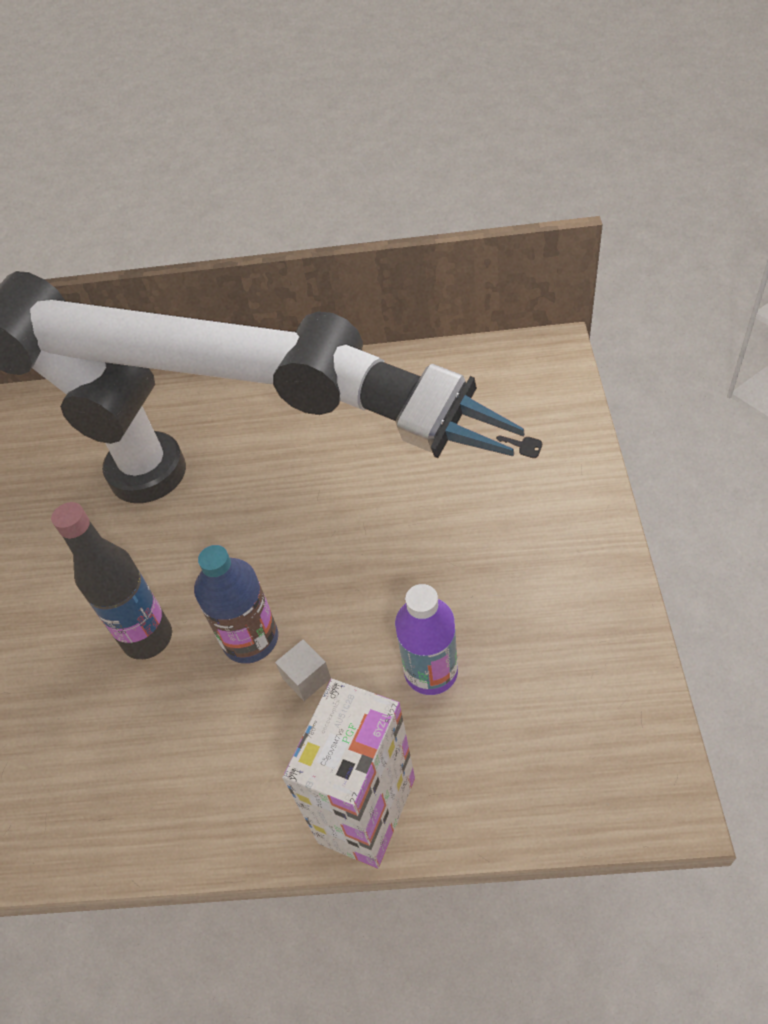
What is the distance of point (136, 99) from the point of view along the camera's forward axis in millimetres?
3207

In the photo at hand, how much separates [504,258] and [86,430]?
582 mm

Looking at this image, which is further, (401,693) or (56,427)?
(56,427)

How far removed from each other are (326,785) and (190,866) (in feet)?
0.78

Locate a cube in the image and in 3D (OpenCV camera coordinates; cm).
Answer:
(303, 670), at (-8.4, 16.5, 88.9)

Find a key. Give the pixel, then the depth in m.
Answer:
[524, 445], 0.871 m

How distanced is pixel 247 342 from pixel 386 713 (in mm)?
445

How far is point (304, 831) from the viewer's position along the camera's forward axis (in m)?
0.82

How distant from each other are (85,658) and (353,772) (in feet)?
1.43

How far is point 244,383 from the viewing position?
4.013 feet

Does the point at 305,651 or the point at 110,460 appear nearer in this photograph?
the point at 305,651

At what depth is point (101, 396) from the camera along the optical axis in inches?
38.11

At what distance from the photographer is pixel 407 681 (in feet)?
2.97

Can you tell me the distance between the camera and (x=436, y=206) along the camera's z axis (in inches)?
101.46

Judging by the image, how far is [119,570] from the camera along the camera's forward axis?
2.799ft

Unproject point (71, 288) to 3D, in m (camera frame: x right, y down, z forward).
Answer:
(-0.421, -0.301, 1.148)

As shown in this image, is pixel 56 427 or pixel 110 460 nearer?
pixel 110 460

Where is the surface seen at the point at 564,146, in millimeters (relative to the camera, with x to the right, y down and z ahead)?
(574, -1162, 2706)

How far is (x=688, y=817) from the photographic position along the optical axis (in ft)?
2.61
